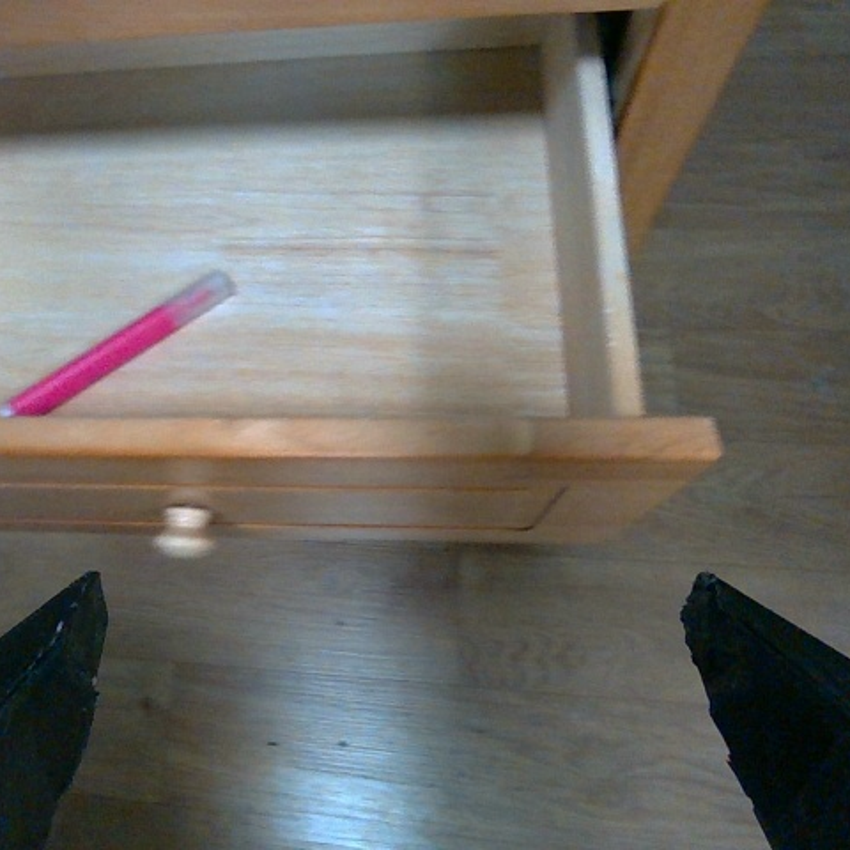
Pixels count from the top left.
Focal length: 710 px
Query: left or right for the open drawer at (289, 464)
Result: left
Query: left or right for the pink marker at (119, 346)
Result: left
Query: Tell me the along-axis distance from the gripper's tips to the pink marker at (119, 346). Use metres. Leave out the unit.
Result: 0.257
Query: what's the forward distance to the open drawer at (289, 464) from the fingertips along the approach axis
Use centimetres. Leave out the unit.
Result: 12.6
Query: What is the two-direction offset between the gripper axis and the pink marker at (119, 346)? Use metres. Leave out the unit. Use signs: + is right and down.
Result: [-0.113, 0.072]
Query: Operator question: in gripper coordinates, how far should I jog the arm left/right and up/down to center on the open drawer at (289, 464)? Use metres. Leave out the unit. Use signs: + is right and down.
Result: [-0.020, 0.059]
